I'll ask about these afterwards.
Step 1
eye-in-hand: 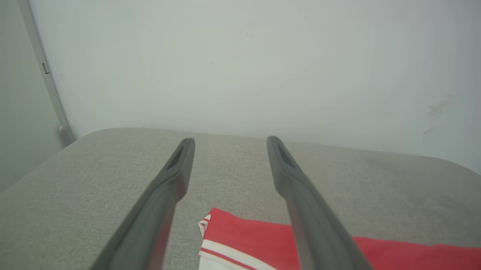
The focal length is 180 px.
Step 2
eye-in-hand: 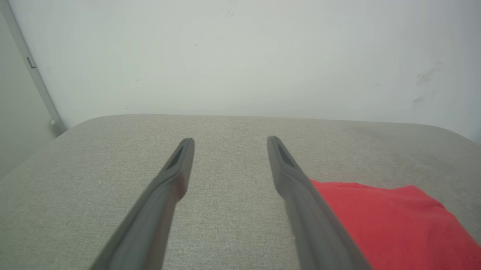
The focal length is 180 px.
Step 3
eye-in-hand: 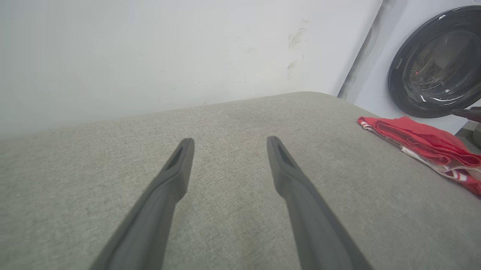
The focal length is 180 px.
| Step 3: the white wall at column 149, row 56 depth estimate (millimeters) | 397 |
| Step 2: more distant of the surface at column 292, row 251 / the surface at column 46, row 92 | surface at column 46, row 92 |
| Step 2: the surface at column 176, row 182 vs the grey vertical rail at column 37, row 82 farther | grey vertical rail at column 37, row 82 |
